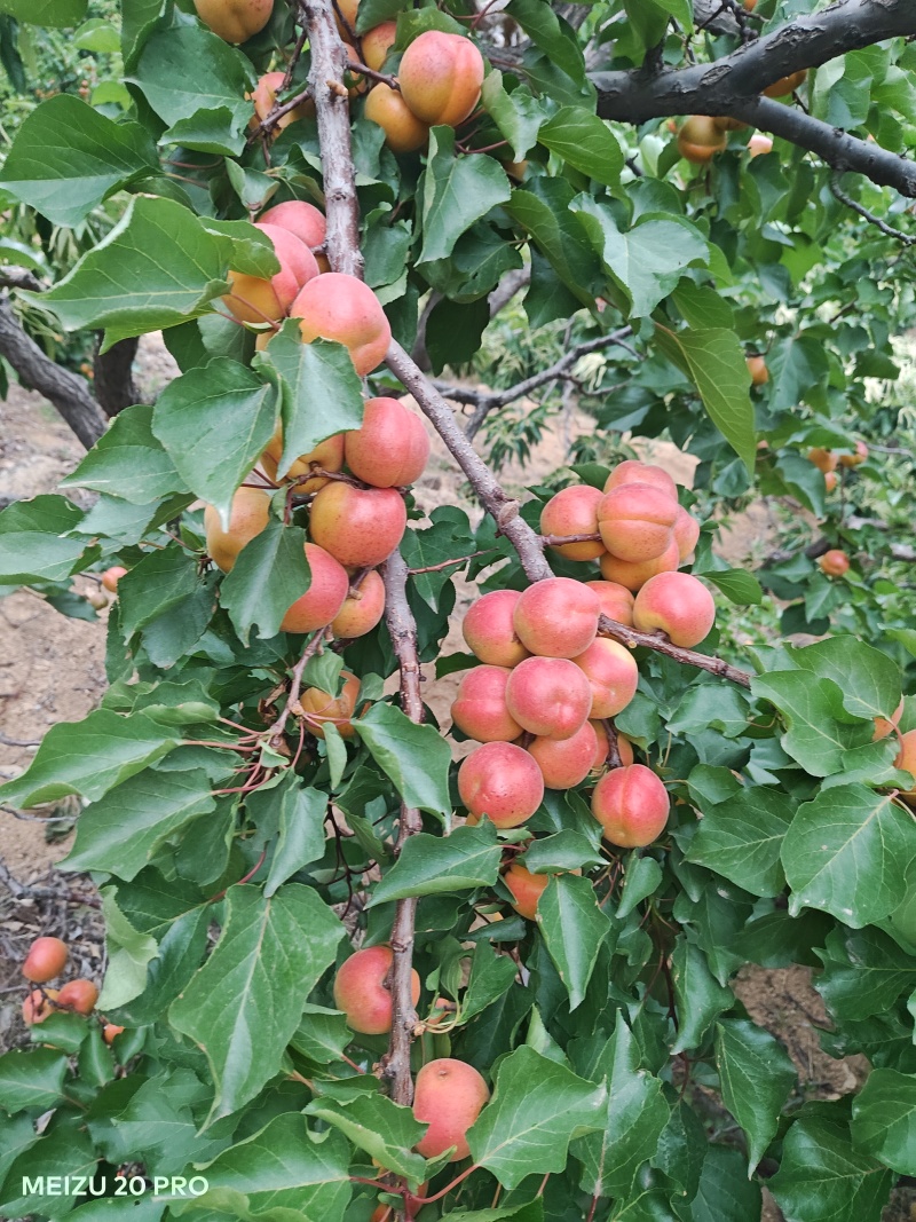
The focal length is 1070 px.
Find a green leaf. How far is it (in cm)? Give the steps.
Location: (257, 987)
Edges: (207, 1122), (298, 885)
Apparent size = √((298 − 207)² + (1122 − 885)²) = 254 px
Actual size ≈ 10.0 cm
Depth = focal length × actual size / apparent size = 1070 × 10.0 / 254 = 42.1 cm
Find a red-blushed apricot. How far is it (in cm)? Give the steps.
Location: (447, 1106)
Edges: (436, 1157), (453, 1059)
Apparent size = √((453 − 436)² + (1157 − 1059)²) = 99 px
Actual size ≈ 4.4 cm
Depth = focal length × actual size / apparent size = 1070 × 4.4 / 99 = 47.6 cm
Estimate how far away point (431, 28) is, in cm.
57.5
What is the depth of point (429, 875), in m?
0.466
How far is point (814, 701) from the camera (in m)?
0.528
